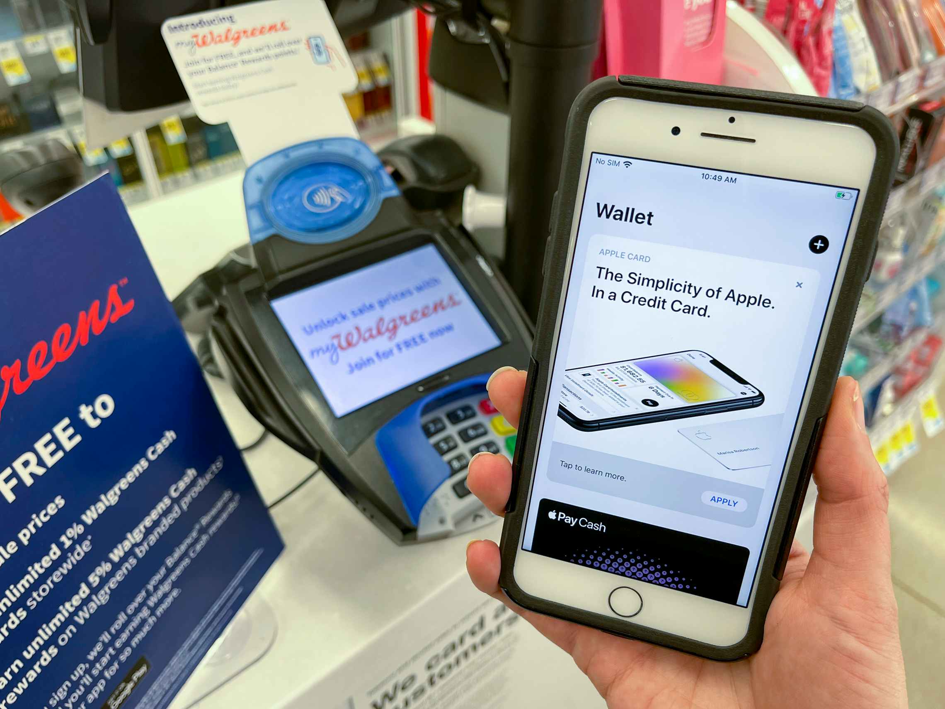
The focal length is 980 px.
The black phone case at (821, 375) has a depth from the camera of 272 mm.
The smartphone at (679, 285) has a depth from the camera of 275 mm.
The spot at (453, 516) has a depth from the camera of 314 mm.
